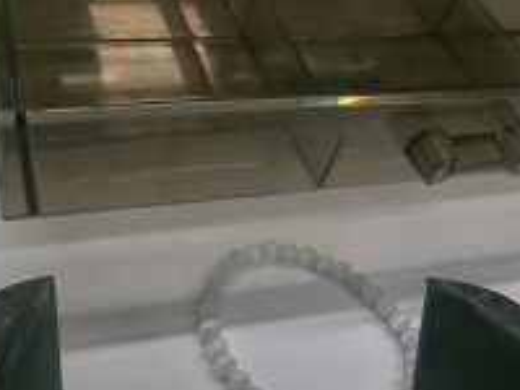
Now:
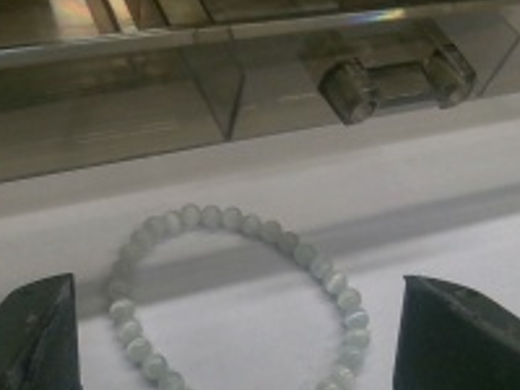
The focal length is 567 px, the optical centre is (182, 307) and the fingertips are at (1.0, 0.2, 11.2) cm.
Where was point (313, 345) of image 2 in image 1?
[379, 375]
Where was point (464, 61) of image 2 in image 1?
out of view
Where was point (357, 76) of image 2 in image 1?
[441, 144]
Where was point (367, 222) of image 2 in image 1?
[428, 270]
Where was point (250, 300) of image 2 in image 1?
[323, 330]
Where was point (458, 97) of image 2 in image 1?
out of view
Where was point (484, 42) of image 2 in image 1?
out of view
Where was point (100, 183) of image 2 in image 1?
[188, 215]
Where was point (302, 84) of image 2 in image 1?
[390, 147]
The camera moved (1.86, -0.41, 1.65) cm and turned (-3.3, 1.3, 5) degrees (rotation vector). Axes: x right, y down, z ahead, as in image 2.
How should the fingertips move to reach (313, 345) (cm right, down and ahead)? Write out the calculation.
Match in image 1: (379, 375)
Lens distortion: small
Without the rotation = (379, 375) rotated by (3.3, -1.3, -5) degrees = (368, 325)
Parallax in x = 368 − 313 = 55 px
Pixels from centre = 368 − 182 = 186 px
Depth = (focal length × move right − pixels from centre × move ahead) ÷ parallax = (567 × 1.86 − 186 × 1.65) ÷ 55 = (1054.62 − 306.9) ÷ 55 = 747.72 ÷ 55 = 13.6 cm
Right of the camera = (x − centre x) × depth ÷ focal length = (313 − 182) × 13.6 ÷ 567 = 3.1 cm
Down from the camera = (y − centre y) × depth ÷ focal length = (345 − 307) × 13.6 ÷ 567 = 0.9 cm
From the fingertips = (right, down, depth) − fingertips = (3.1, 0.9, 13.6) − (1.0, 0.2, 11.2) = (2.1, 0.7, 2.4) cm
Would closing now pinch that exact spot? no
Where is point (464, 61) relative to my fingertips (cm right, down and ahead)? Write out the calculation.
Match in image 1: out of view, so can't triangulate
Depth by eye ≈ 12.2 cm
Right of the camera = (x − centre x) × depth ÷ focal length = (464 − 182) × 12.2 ÷ 567 = 6.1 cm
Down from the camera = (y − centre y) × depth ÷ focal length = (61 − 307) × 12.2 ÷ 567 = -5.3 cm
From the fingertips = (right, down, depth) − fingertips = (6.1, -5.3, 12.2) − (1.0, 0.2, 11.2) = (5.1, -5.5, 1.0) cm
Would closing now pinch that exact spot? no
